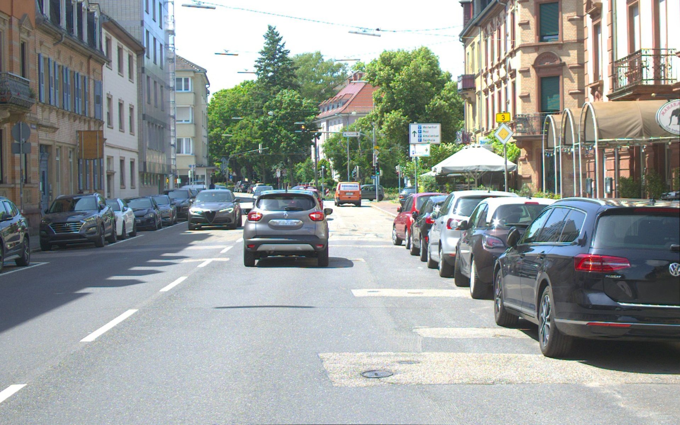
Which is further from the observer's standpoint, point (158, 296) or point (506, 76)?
point (506, 76)

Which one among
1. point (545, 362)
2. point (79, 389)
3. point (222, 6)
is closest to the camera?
point (79, 389)

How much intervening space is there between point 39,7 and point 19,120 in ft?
21.4

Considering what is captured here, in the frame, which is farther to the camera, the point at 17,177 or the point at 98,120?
the point at 98,120

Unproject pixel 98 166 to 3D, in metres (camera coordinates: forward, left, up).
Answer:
(55.81, 11.00, 1.88)

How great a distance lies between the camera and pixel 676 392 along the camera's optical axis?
376 inches

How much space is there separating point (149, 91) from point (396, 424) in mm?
65592

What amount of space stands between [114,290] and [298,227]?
5.51m

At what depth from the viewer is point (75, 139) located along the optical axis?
5073cm

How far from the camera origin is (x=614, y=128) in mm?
29127

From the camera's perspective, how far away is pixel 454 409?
859 centimetres

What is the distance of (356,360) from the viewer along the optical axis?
1102 cm

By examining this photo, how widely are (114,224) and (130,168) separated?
27.9m

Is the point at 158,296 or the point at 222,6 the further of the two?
the point at 222,6

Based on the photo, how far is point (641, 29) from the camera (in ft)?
117

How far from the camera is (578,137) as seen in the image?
3347cm

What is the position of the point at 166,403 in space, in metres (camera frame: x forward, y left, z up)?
(8.76, 1.24, -1.40)

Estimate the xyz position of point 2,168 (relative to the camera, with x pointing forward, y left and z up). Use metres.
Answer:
(39.34, 10.86, 1.29)

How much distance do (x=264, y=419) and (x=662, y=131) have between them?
894 inches

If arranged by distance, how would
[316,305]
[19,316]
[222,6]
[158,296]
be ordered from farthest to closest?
1. [222,6]
2. [158,296]
3. [316,305]
4. [19,316]

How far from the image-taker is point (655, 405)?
29.0 feet

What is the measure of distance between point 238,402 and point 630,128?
72.2 ft

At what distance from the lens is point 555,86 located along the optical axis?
2182 inches
